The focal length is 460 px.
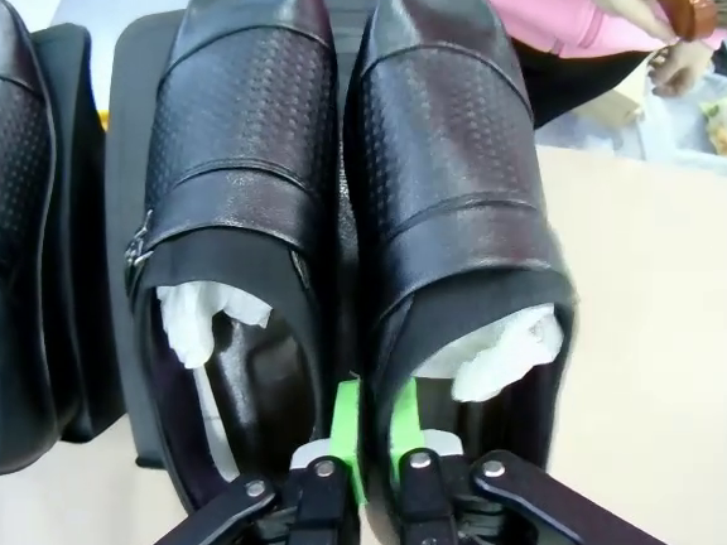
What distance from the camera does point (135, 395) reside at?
23.1 cm

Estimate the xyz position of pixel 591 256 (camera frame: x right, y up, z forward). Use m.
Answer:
(0.173, 0.012, 0.319)

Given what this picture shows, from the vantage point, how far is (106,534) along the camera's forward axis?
27.6 cm

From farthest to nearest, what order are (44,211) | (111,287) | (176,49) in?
(111,287), (44,211), (176,49)

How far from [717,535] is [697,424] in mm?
132

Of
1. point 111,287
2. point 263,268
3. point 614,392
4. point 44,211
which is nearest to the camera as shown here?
point 263,268

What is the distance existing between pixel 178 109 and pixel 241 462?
154 millimetres

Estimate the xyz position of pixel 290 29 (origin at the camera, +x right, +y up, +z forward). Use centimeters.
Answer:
(-2.9, 9.8, 16.5)

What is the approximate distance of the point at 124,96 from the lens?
21.3 cm

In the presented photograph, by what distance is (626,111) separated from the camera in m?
1.180

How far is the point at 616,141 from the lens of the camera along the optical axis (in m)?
1.313

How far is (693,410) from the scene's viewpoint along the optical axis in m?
0.303

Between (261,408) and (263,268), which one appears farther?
(261,408)

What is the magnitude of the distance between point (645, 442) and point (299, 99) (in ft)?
1.137

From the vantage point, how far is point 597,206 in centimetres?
32.5

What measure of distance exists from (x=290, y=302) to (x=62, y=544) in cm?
34.2

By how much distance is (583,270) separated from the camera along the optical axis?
1.040 ft

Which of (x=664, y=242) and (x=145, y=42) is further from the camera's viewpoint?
(x=664, y=242)

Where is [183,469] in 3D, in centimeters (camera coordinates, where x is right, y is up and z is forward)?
(-7.3, -8.0, 16.4)

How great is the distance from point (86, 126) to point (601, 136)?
4.862 ft

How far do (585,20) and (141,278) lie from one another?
0.413 meters

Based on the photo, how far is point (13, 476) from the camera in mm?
278

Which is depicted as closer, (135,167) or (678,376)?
(135,167)
